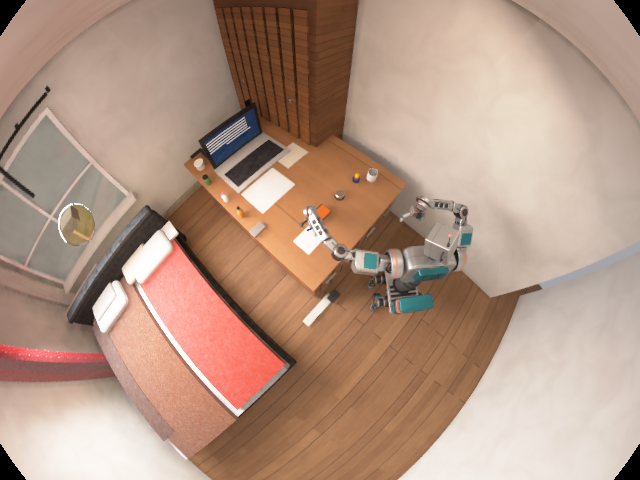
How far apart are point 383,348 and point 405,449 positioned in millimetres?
1441

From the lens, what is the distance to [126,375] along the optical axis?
60.16 inches

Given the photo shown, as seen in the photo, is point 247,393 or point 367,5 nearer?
point 367,5

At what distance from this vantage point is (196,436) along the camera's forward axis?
1.39m

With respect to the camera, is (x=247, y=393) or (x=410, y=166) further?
(x=410, y=166)

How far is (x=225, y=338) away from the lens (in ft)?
5.88

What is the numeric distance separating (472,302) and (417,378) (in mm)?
1214

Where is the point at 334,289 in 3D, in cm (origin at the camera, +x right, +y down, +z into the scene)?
(15.7, 53.7, 243.7)

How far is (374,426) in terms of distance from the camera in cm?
193.9

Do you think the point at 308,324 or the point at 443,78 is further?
the point at 308,324

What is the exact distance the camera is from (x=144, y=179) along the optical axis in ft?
7.06

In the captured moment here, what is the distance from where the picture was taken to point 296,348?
228.6 cm

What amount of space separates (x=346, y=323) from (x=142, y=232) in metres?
2.45

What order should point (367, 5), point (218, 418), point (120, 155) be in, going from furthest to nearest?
point (120, 155)
point (218, 418)
point (367, 5)

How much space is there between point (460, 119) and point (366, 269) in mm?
1329

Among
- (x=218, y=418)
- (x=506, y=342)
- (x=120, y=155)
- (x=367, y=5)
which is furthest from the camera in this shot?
(x=506, y=342)

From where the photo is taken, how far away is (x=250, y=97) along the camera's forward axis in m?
2.19

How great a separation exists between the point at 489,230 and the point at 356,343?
6.034ft

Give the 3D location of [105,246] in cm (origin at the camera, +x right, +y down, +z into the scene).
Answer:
(-285.4, 8.6, 209.1)

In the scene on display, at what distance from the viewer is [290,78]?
1.56 metres

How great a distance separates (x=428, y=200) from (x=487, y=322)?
2.31m

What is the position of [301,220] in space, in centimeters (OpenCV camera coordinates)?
(-15.3, -16.2, 188.7)

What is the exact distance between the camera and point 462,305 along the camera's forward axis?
245.0cm
